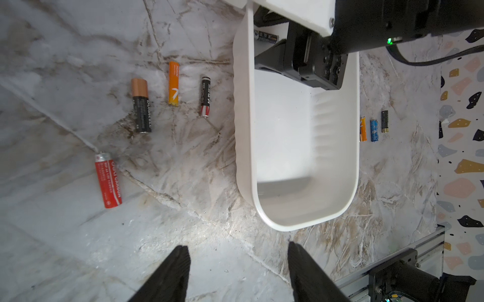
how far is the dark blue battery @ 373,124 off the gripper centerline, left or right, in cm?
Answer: About 27.2 centimetres to the right, I think.
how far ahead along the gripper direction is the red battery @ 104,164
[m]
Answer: Roughly 0.073 metres.
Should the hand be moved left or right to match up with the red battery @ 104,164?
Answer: Going by the photo, left.
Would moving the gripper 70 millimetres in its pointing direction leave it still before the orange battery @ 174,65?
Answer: Yes
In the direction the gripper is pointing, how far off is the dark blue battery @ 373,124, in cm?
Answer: The dark blue battery @ 373,124 is 27.2 centimetres ahead.
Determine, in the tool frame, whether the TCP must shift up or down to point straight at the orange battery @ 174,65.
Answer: It's up in the gripper's frame.
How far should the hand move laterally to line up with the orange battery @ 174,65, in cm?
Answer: Best guess: 6.8 centimetres to the left.
